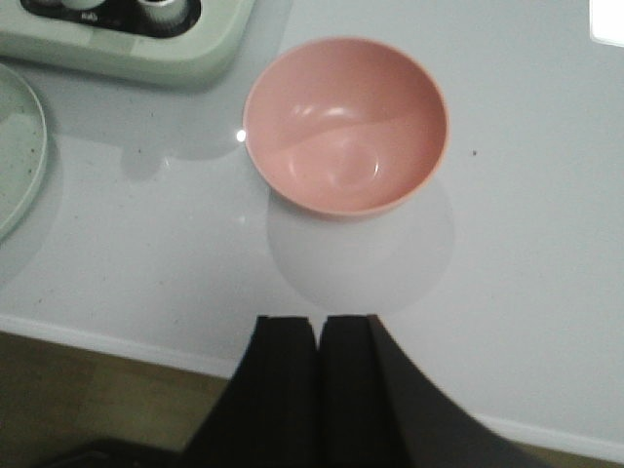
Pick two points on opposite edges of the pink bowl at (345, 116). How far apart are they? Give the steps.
Physical size ≈ 13.4 cm
Edge pixels: (244, 126), (447, 126)
Size in the image = 447 − 244 = 203 px
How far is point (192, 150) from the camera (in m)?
0.374
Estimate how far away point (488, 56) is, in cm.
40.8
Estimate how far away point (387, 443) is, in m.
0.073
